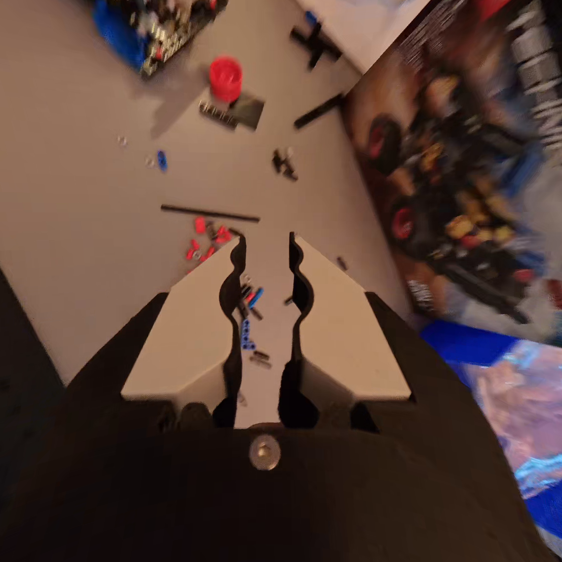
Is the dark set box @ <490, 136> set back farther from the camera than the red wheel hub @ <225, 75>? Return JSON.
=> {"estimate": false}
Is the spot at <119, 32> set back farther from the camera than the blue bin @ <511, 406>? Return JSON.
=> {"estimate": false}
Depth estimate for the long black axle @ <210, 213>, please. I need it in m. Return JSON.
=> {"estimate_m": 0.260}
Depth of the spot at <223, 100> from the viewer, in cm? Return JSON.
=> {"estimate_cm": 25.8}
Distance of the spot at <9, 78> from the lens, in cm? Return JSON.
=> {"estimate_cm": 20.4}
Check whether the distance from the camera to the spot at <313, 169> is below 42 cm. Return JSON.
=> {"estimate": true}
